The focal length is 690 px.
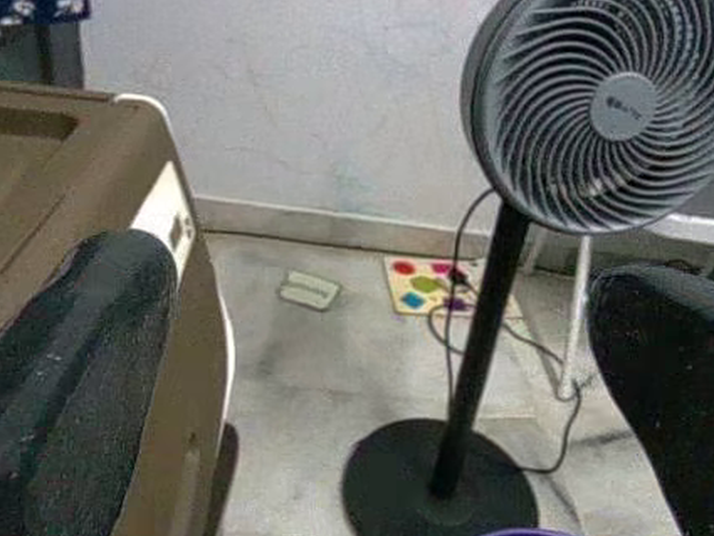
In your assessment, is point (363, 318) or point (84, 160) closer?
point (84, 160)

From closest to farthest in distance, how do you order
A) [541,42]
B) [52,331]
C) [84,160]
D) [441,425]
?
[52,331], [84,160], [541,42], [441,425]

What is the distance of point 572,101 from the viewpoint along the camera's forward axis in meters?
0.603

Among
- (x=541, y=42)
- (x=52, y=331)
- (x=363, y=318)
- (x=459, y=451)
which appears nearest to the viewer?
(x=52, y=331)

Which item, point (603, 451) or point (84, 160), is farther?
point (603, 451)

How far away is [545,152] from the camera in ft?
2.055

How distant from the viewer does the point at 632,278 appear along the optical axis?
95 millimetres

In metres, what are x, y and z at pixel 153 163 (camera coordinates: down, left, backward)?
(-0.057, 0.111, -0.370)

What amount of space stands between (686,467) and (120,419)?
6.7 centimetres

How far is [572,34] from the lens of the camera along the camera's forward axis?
1.894 ft

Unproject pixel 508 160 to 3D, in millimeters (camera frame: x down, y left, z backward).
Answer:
(-98, -138, -623)

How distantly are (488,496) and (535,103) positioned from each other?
65.0cm

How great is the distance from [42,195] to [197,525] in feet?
0.644

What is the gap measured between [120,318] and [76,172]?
26.5cm

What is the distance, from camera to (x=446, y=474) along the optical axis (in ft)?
3.269

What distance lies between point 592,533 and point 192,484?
32.64 inches

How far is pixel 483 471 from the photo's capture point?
1070mm

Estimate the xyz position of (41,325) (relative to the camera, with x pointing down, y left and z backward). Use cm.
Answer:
(0.6, 3.2, -6.9)

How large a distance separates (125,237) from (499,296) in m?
0.771

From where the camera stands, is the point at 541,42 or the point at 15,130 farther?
the point at 541,42

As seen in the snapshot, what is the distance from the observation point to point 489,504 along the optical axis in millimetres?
1019

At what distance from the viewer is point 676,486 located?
0.278 feet

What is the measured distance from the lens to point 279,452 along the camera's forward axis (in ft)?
3.547
